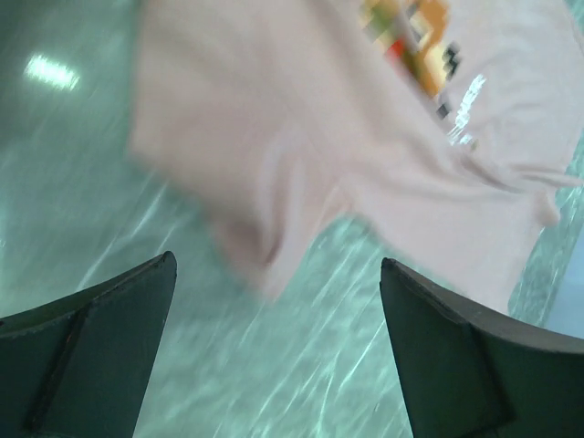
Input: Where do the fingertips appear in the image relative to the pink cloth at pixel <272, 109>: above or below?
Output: below
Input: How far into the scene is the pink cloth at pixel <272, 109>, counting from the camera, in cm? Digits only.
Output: 26.8
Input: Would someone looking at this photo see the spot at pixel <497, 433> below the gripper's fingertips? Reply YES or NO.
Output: YES
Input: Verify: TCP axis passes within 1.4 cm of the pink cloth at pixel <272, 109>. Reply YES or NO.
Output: NO
